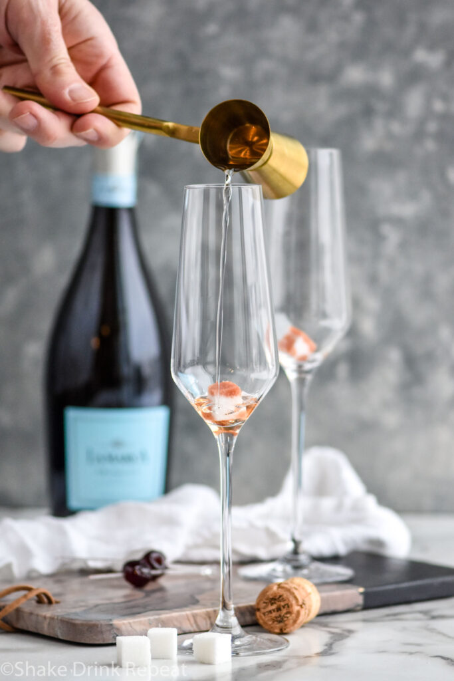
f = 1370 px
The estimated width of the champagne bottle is 91 mm.
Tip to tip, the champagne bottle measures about 274 mm.
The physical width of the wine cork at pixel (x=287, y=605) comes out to 27 mm.
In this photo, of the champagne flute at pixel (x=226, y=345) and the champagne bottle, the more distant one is the champagne bottle.
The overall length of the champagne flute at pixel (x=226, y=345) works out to 233 mm.
